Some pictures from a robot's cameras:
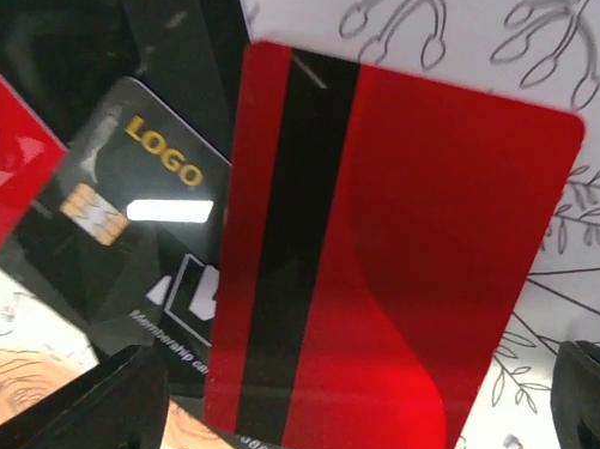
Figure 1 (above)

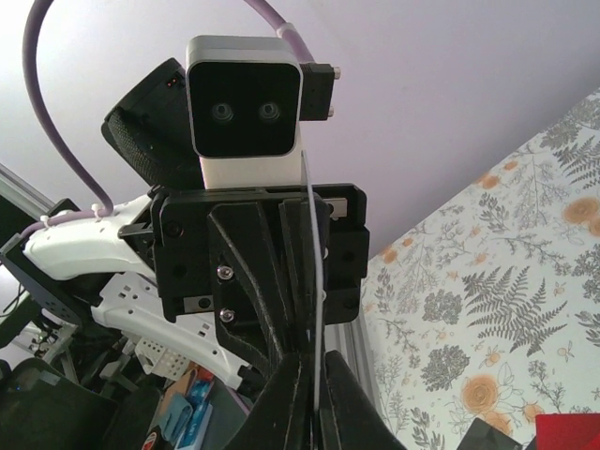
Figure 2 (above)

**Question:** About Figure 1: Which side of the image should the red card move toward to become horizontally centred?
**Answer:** left

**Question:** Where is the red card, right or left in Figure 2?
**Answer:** right

